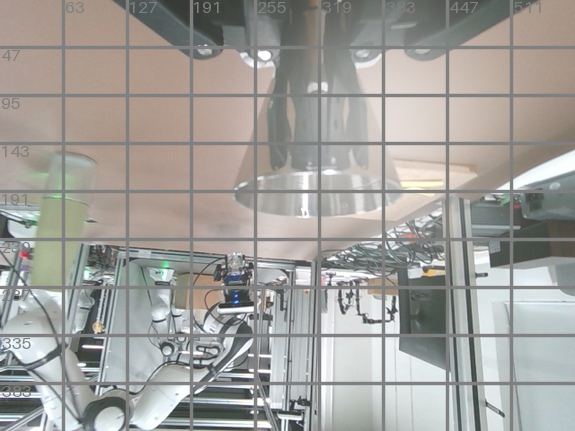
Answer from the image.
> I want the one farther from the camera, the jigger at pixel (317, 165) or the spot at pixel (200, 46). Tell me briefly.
That's the spot at pixel (200, 46).
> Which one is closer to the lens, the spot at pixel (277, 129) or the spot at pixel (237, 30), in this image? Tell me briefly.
The spot at pixel (277, 129) is nearer the lens.
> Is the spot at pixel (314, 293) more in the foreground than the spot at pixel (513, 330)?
yes
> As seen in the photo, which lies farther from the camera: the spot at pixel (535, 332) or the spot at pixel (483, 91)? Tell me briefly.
That would be the spot at pixel (535, 332).
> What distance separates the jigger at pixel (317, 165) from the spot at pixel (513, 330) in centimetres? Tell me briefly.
I get 346.1 centimetres.
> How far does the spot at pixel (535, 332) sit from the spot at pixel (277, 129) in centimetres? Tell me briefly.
Approximately 330.5 centimetres.
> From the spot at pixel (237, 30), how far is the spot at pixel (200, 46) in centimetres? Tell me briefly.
It's about 1.3 centimetres.
